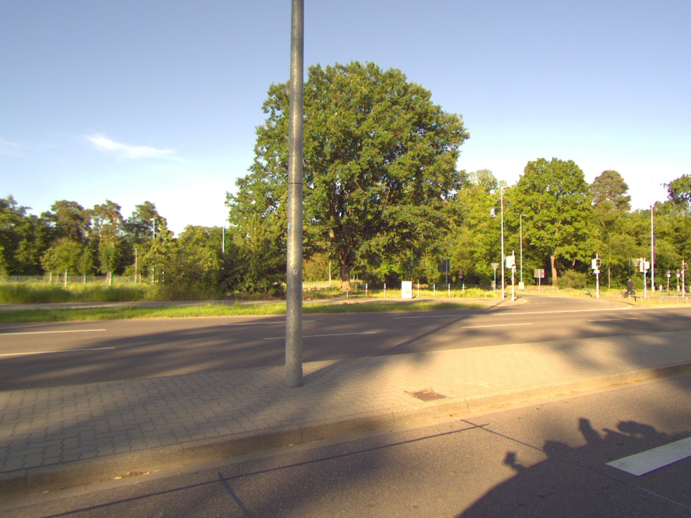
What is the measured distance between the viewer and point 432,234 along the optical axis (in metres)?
40.1

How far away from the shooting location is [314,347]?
8.64m

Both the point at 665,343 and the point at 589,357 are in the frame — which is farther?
the point at 665,343

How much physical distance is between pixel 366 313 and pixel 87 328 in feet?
28.8

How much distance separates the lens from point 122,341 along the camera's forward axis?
916 centimetres

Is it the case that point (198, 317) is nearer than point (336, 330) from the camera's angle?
No

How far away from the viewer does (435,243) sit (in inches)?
1560

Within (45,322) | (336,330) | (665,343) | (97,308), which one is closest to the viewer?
(665,343)

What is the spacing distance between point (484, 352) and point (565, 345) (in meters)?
2.05

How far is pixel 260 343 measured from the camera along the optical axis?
351 inches

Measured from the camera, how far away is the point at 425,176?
131ft

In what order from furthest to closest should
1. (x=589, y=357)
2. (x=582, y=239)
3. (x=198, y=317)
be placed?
(x=582, y=239) > (x=198, y=317) > (x=589, y=357)

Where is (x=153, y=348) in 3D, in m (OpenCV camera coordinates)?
(-3.43, 1.54, 8.33)

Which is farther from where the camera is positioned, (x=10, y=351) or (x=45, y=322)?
(x=45, y=322)

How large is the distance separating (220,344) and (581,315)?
1323 centimetres

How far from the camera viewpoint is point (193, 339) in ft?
31.2

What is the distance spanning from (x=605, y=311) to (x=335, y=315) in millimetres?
11285

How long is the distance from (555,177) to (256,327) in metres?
74.5

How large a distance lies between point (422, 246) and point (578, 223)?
4115cm

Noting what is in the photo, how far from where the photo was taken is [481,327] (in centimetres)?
1239

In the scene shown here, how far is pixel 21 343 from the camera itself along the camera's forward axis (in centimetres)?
877

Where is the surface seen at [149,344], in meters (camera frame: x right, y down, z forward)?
(-3.69, 1.55, 8.78)

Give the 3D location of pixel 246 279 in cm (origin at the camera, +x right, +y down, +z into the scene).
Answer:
(-561, 112, 2640)
